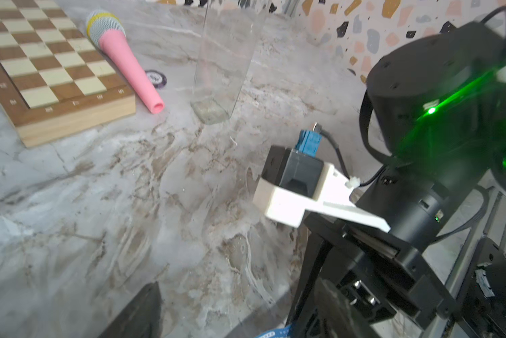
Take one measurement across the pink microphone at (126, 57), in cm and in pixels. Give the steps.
Actual size ≈ 15.2 cm
Edges: (90, 13), (160, 97)
Size in the image = √((160 − 90)² + (97 − 13)²) = 109 px
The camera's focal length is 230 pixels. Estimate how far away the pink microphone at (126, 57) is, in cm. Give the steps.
Depth = focal length × actual size ÷ size in the image = 230 × 15.2 ÷ 109 = 32.1 cm
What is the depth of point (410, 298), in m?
0.139
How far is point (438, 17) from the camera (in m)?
0.515
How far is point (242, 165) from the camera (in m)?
0.318
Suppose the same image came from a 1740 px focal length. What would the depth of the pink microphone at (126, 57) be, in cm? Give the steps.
Depth = focal length × actual size ÷ size in the image = 1740 × 15.2 ÷ 109 = 242.6 cm
